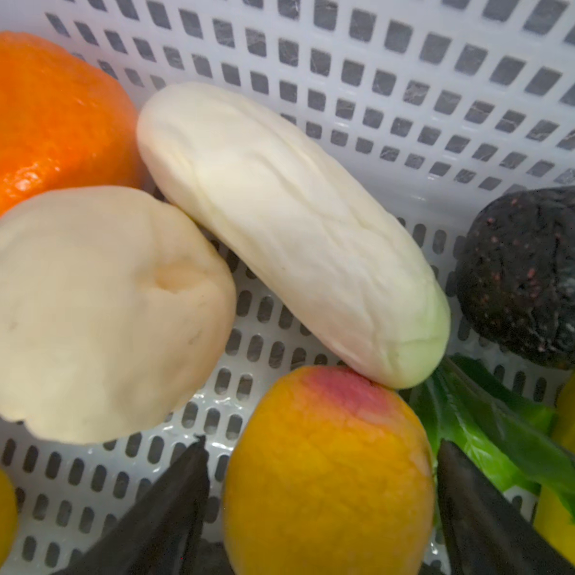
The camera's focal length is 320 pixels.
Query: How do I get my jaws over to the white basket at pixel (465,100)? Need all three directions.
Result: 46 millimetres to the right / 88 millimetres up / 49 millimetres forward
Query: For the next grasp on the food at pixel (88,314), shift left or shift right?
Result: left
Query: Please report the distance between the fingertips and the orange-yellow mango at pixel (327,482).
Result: 18 millimetres
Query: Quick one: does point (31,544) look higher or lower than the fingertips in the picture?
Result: lower
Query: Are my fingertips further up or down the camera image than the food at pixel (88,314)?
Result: down
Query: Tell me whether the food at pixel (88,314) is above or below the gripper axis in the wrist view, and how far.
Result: 48 millimetres up
